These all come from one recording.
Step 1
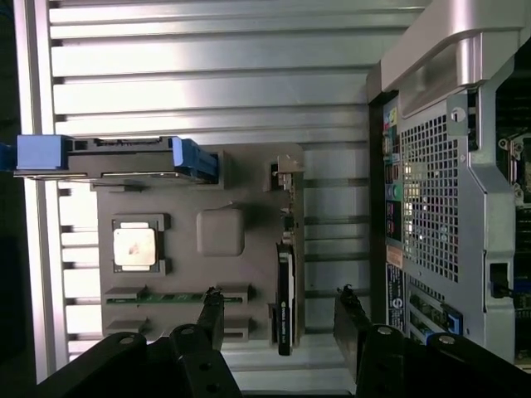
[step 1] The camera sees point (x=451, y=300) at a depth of 214mm.
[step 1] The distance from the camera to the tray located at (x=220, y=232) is 203mm.
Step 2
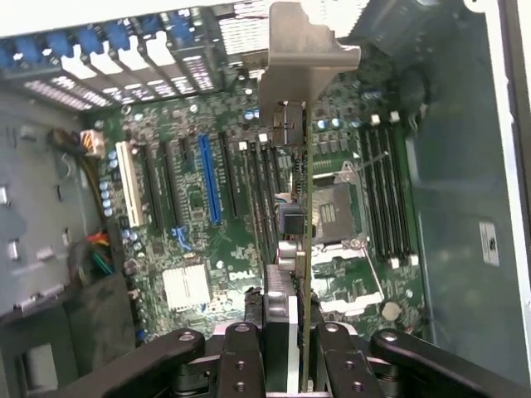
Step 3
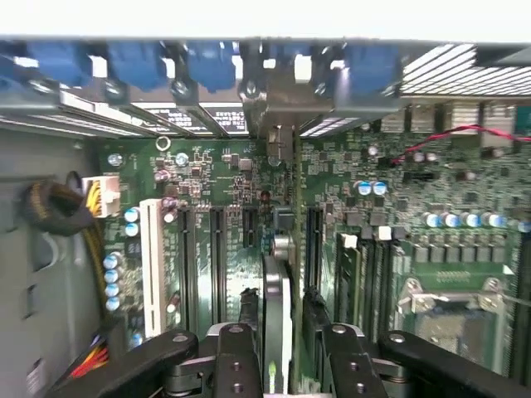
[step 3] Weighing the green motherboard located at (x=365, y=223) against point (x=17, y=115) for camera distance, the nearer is point (x=17, y=115).
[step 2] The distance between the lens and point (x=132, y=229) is 340mm.
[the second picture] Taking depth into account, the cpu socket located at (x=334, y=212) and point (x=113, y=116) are 250mm apart.
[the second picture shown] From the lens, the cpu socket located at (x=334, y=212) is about 343mm away.
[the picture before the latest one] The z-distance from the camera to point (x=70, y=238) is 288mm.
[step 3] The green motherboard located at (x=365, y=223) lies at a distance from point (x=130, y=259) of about 154mm.
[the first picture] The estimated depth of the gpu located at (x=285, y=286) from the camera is 269mm.
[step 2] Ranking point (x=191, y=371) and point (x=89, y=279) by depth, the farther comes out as point (x=89, y=279).
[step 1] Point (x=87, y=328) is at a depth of 356mm.
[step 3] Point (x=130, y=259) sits 210mm from the camera.
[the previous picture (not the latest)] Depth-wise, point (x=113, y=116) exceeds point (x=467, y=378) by 257mm.
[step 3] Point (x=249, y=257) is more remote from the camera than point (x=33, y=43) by 132mm.
